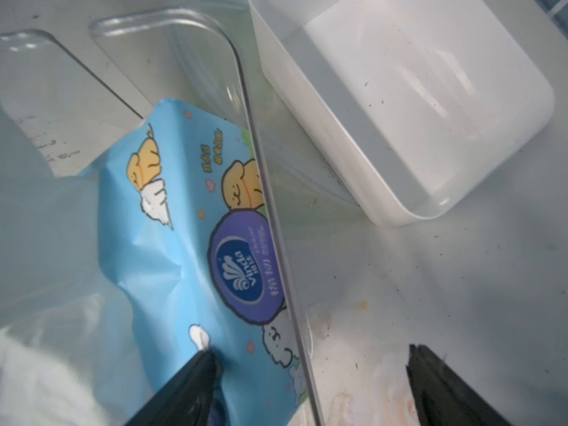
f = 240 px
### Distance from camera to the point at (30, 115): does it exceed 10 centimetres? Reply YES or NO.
YES

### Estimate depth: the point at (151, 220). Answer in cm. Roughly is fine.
10 centimetres

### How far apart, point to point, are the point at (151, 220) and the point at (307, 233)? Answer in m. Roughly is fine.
0.12 metres

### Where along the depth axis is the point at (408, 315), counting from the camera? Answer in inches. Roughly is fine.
7 inches

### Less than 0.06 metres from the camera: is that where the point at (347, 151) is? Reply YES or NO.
NO

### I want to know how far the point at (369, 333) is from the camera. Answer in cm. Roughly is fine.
18 centimetres

